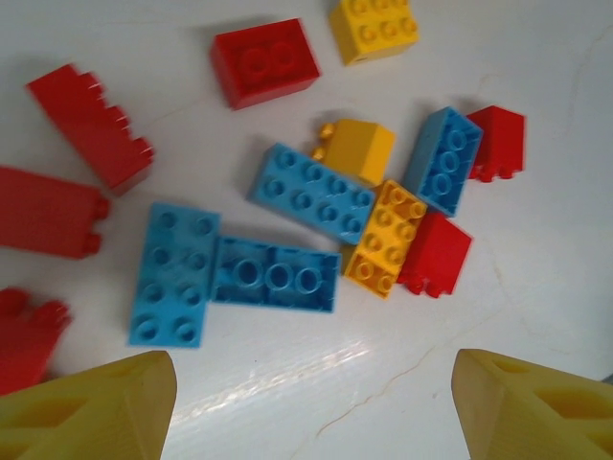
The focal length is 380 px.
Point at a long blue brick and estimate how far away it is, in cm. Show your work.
Position in the image: (450, 138)
Endpoints: (415, 149), (469, 168)
Span in the image = √((469 - 415)² + (168 - 149)²) = 57 px
True span ≈ 3.6 cm
Depth = focal length × true span / span in the image = 380 × 3.6 / 57 = 24.0 cm
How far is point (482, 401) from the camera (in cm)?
7.9
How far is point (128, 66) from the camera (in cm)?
18.2
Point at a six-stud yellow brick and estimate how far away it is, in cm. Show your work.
Position in the image: (371, 29)
Endpoints: (333, 35), (413, 17)
Span in the image = √((413 - 333)² + (35 - 17)²) = 82 px
True span ≈ 4.9 cm
Depth = focal length × true span / span in the image = 380 × 4.9 / 82 = 22.7 cm
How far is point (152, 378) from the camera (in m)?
0.083
